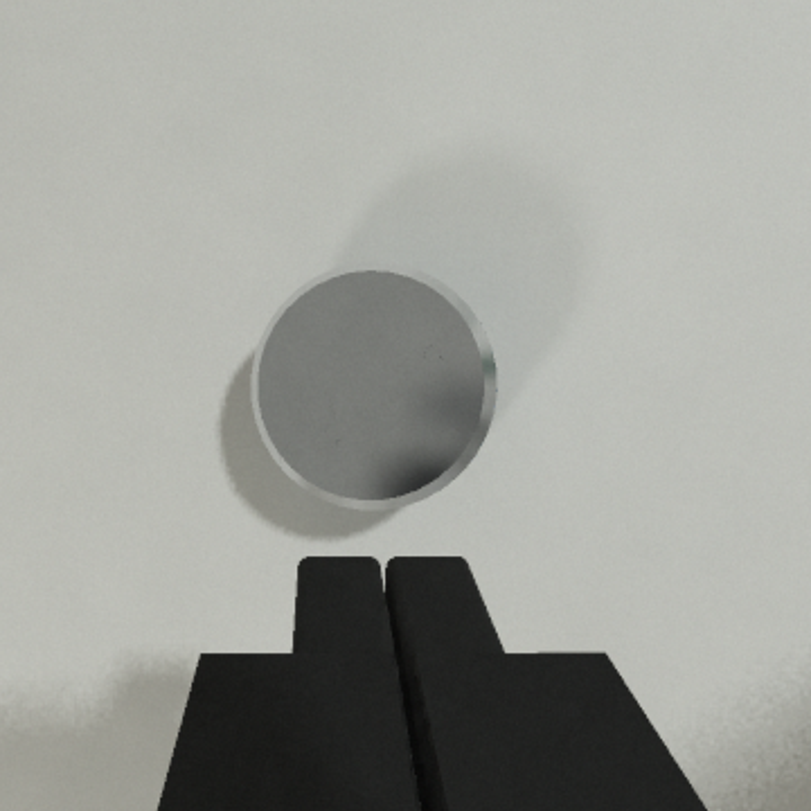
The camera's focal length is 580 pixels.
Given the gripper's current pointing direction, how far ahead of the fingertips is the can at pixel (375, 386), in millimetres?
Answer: 101 millimetres.
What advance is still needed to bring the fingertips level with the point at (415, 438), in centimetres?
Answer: Something like 9.3 centimetres.
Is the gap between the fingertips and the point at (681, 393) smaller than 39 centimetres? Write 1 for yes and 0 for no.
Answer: 1
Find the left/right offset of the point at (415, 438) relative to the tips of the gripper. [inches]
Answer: Roughly 0.8 inches to the right.
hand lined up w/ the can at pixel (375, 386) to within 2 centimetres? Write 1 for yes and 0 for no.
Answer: 1
